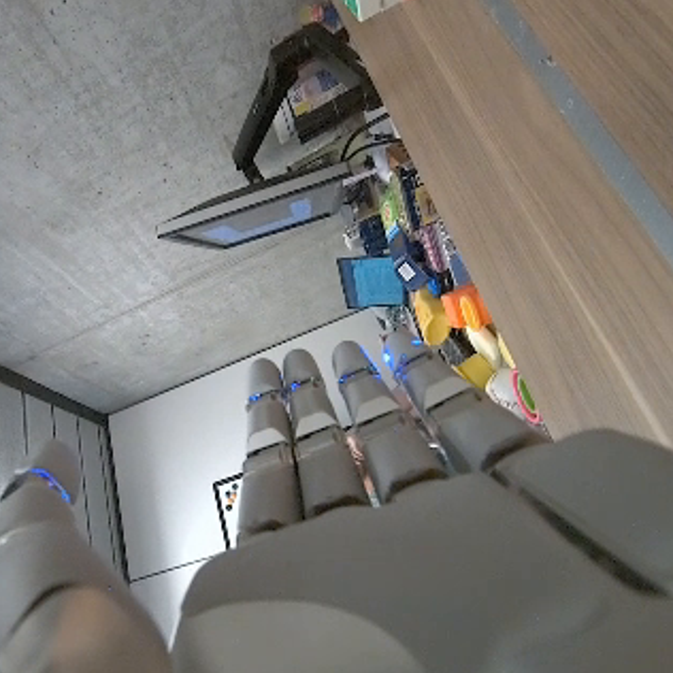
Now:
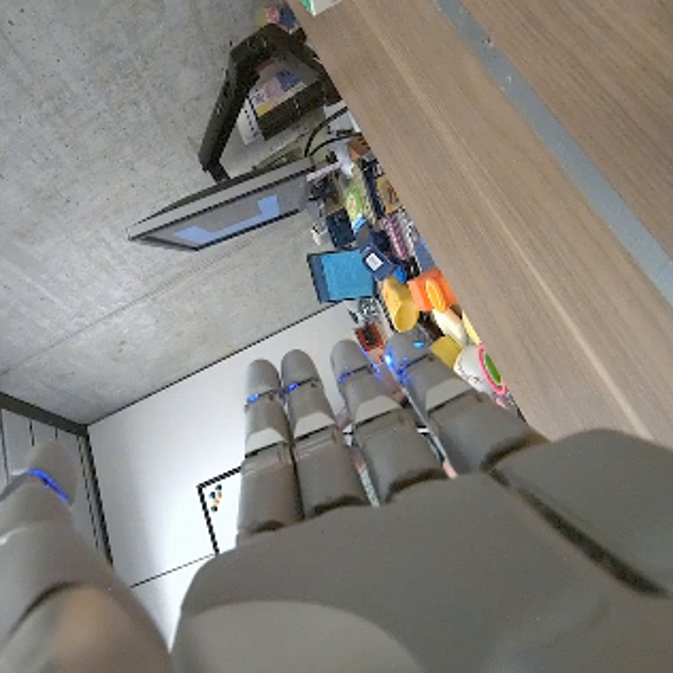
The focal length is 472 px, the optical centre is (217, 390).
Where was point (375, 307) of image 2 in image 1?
[405, 316]
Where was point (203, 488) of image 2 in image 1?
[219, 486]
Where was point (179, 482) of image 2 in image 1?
[198, 476]
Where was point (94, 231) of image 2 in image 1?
[124, 224]
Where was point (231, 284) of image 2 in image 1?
[258, 283]
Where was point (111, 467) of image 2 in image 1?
[130, 459]
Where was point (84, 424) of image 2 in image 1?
[105, 414]
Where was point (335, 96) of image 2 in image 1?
[376, 102]
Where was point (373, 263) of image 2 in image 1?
[406, 272]
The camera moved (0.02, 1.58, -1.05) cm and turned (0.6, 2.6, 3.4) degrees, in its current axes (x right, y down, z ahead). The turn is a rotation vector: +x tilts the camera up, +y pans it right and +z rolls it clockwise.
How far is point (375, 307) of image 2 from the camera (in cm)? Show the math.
In image 1: (405, 316)
Lens distortion: small, but non-square pixels can throw off triangulation
Depth by eye ≈ 200.8 cm
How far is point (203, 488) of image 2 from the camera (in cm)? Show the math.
In image 1: (219, 486)
Lens distortion: small, but non-square pixels can throw off triangulation
Depth by eye ≈ 217.1 cm
